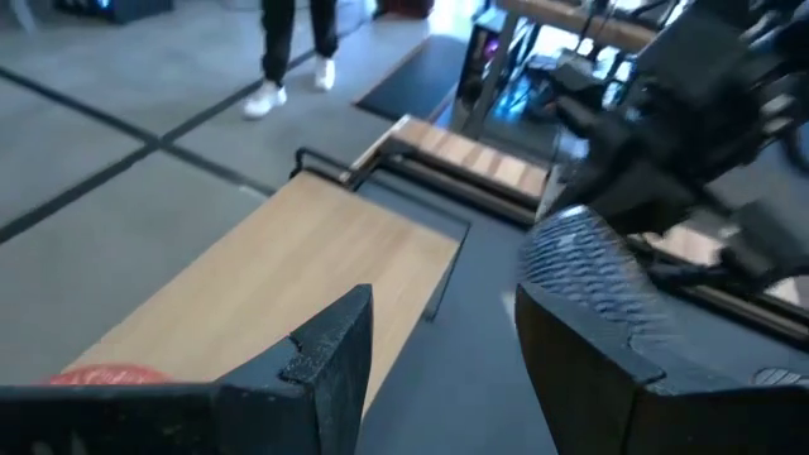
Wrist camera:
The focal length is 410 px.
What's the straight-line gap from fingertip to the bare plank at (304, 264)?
Around 28.9 centimeters
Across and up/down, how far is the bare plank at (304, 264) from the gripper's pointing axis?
Left: 10.7 centimeters, down: 10.3 centimeters
